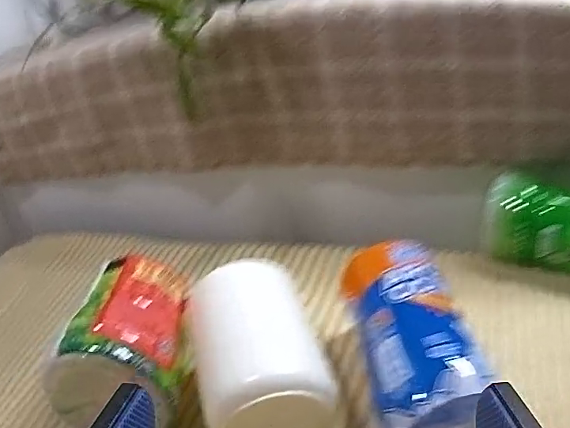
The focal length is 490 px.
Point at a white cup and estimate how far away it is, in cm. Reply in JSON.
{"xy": [266, 380], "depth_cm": 22.1}
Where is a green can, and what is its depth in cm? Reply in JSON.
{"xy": [537, 222], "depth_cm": 31.9}
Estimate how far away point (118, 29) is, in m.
0.449
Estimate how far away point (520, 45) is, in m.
0.296
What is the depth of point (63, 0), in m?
0.557
